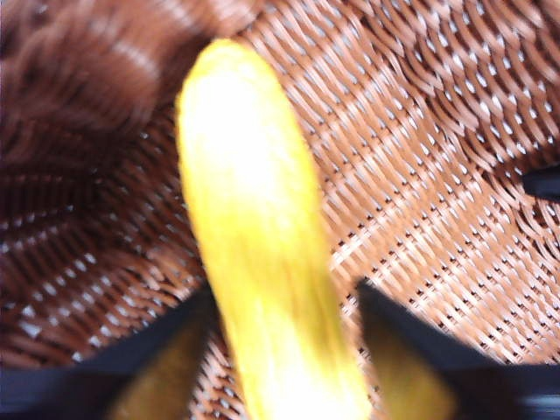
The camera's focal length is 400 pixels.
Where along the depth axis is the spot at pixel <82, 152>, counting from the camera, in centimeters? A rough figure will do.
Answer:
17 cm.
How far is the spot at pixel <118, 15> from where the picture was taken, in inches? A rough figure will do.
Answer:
The camera is 6 in from the spot at pixel <118, 15>.
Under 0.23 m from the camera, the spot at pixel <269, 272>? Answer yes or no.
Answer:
Yes.
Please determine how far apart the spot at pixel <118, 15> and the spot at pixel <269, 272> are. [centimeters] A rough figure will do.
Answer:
My estimate is 10 cm.
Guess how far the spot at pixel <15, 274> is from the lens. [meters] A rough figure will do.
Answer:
About 0.15 m.
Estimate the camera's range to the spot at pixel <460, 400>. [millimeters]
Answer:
The depth is 93 mm.
